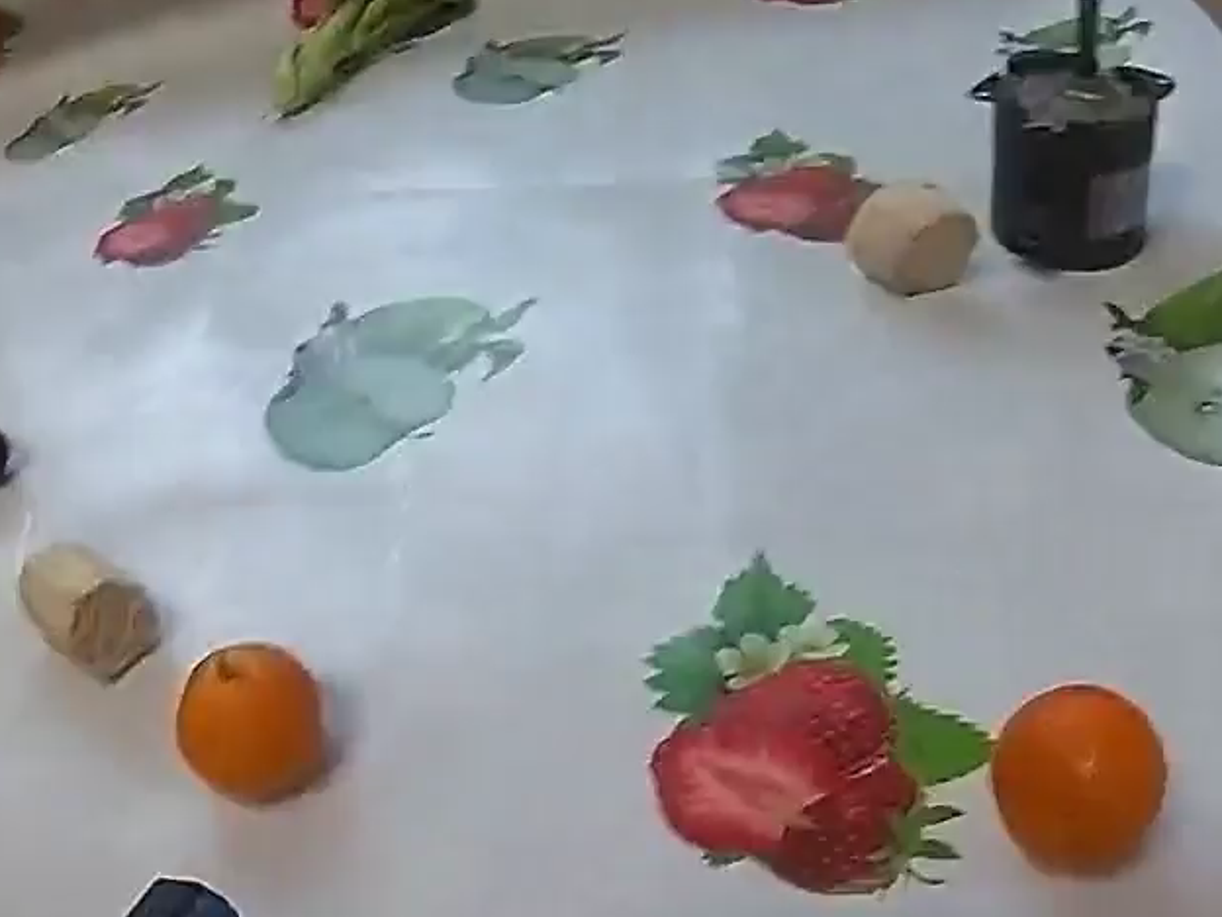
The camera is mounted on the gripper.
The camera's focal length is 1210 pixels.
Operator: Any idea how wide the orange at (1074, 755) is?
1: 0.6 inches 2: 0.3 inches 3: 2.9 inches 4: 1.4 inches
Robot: 4
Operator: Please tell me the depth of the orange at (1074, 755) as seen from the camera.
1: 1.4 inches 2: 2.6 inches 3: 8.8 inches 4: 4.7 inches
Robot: 3
